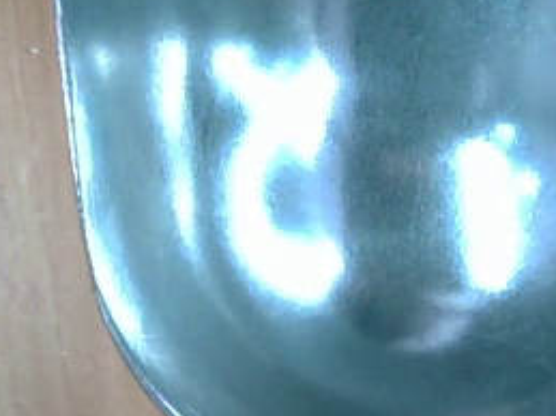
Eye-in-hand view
**How far from the camera would you say point x=7, y=93 is? Answer in a sentence.**
Point x=7, y=93 sits 27 cm from the camera.

**please estimate depth for point x=101, y=378
Answer in a sentence.**
Point x=101, y=378 has a depth from the camera of 25 cm.

**Is point x=108, y=361 in excess of 12 cm from the lens?**
yep

**How far is point x=11, y=63 from point x=33, y=363? Answer in a sentence.**
In the real scene, point x=11, y=63 and point x=33, y=363 are separated by 9 cm, point to point.

**Guess how far point x=11, y=63 is from the lens. Answer in a sentence.**
Point x=11, y=63 is at a depth of 27 cm.

**Where along the depth axis is point x=59, y=226, counting from the camera? Answer in a sentence.**
Looking through the camera, point x=59, y=226 is about 26 cm away.

**Let me know the depth of point x=33, y=363. Answer in a sentence.**
Point x=33, y=363 is at a depth of 26 cm.

